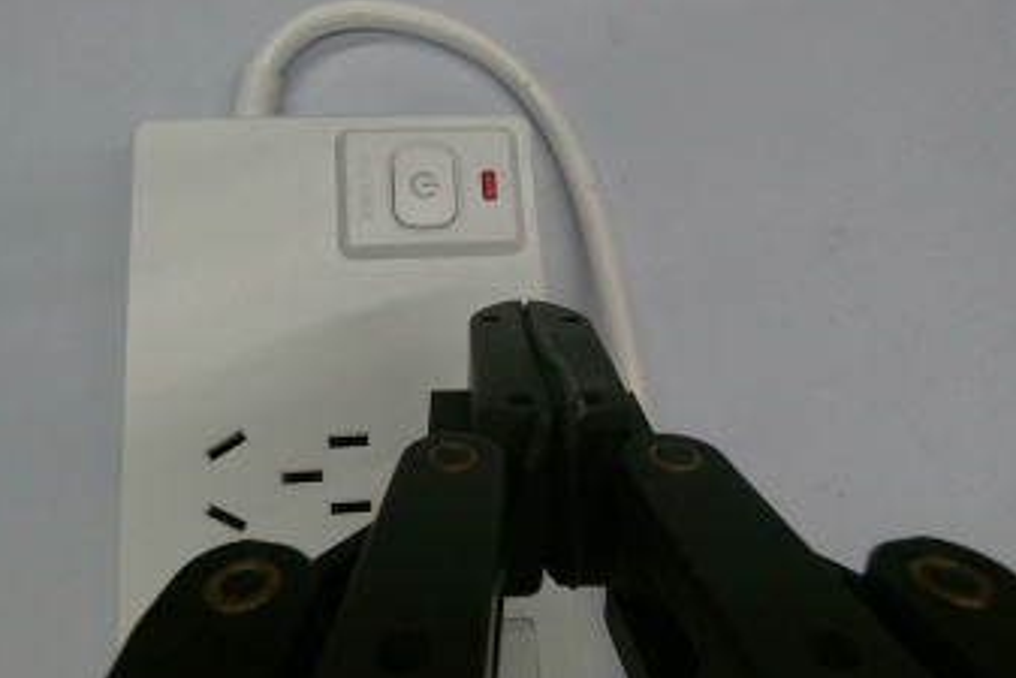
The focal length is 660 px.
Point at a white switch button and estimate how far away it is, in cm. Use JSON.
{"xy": [423, 164], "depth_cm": 13.8}
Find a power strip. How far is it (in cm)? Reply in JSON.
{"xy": [336, 233], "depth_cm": 13.6}
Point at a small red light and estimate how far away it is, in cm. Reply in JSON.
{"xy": [489, 176], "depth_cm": 14.0}
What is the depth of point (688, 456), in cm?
7.7
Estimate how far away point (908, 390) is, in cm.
16.7
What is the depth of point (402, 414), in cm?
13.0
